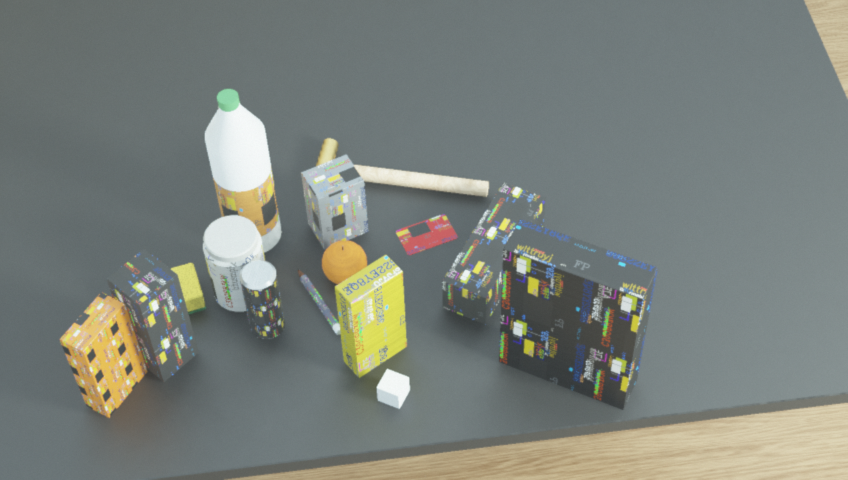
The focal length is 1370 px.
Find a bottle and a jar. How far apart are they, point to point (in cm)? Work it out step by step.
Bottle: at (243, 167), depth ~ 200.4 cm
Jar: at (230, 257), depth ~ 199.1 cm
Gap across the image ~ 13.2 cm
Depth gap = 200.4 - 199.1 = 1.3 cm
Distance = sqrt(gap across the image**2 + depth gap**2) = sqrt(13.2**2 + 1.3**2) = 13.3 cm
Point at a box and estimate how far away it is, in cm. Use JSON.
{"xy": [335, 201], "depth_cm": 209.3}
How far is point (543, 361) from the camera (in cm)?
197.4
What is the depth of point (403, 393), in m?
1.98
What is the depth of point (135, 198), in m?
2.24
